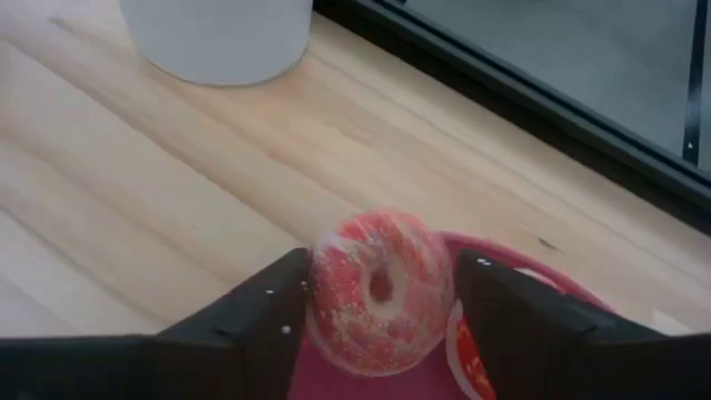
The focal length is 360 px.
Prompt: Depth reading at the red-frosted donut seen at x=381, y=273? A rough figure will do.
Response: 106 millimetres

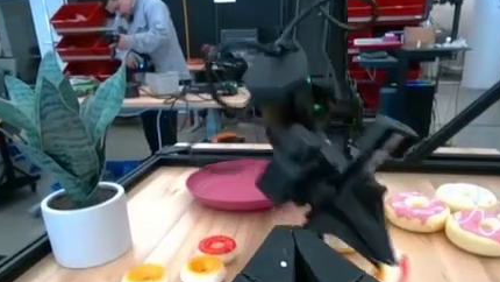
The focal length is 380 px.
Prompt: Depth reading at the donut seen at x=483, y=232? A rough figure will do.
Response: 440 millimetres

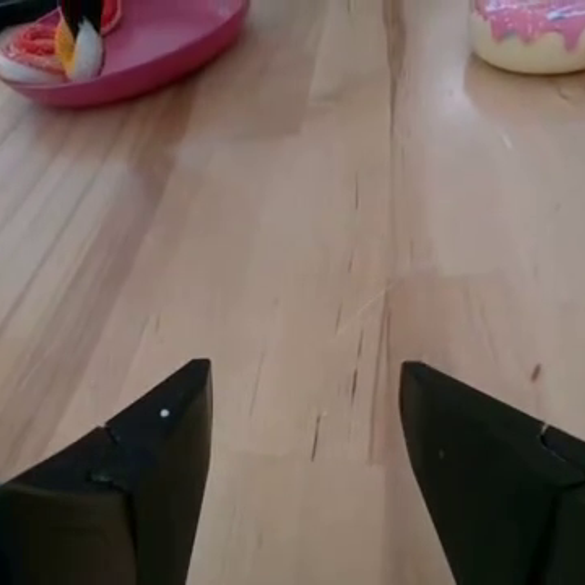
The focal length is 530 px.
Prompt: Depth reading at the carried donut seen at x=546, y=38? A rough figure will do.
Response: 244 millimetres

